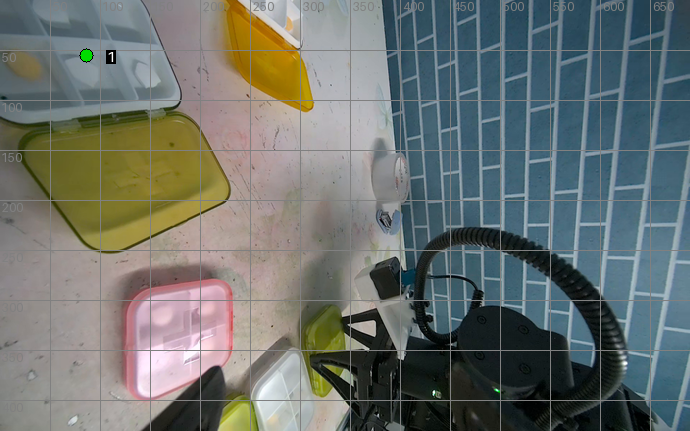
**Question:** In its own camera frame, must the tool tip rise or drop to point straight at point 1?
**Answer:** up

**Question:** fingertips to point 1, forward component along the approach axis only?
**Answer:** 10.1cm

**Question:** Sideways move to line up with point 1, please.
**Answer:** left by 14.0cm

